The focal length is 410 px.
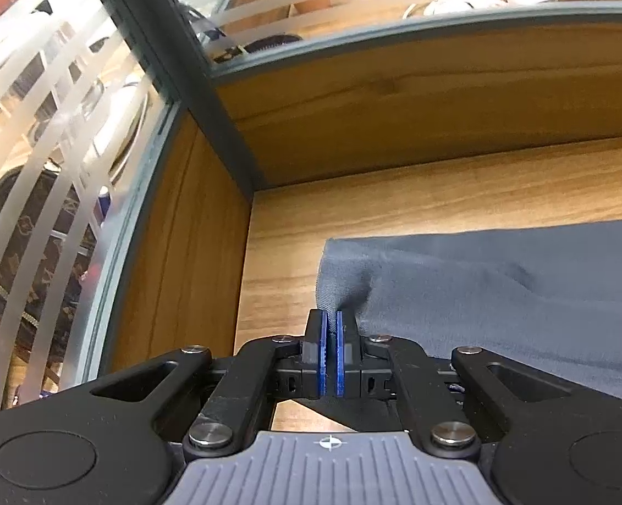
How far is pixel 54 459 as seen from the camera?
0.05 meters

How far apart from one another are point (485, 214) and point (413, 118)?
10.3 centimetres

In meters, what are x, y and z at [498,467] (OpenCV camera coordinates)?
(0.028, 0.034, 0.053)

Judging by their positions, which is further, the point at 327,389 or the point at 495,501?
the point at 327,389

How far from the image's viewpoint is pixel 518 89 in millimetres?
302

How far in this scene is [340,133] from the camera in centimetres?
35.5

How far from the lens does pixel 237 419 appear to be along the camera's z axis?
0.230 feet

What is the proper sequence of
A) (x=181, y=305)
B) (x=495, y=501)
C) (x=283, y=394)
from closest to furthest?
(x=495, y=501)
(x=283, y=394)
(x=181, y=305)

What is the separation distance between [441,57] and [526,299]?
0.20 metres

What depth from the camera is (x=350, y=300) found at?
31.3cm

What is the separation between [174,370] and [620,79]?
1.341 feet

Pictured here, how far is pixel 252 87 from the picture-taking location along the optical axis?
0.32 meters

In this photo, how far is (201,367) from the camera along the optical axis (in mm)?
91

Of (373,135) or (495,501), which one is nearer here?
(495,501)

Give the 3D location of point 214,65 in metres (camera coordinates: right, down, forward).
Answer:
(-0.082, -0.152, 0.309)

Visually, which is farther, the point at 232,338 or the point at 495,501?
the point at 232,338

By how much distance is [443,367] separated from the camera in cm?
9.3

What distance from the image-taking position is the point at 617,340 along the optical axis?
22.3cm

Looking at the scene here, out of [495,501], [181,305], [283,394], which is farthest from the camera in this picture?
[181,305]

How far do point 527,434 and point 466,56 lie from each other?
1.002ft

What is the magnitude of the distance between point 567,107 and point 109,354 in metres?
0.41

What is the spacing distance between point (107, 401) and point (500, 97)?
1.154 ft

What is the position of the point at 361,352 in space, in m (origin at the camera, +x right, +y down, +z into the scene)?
(0.014, 0.028, 0.112)
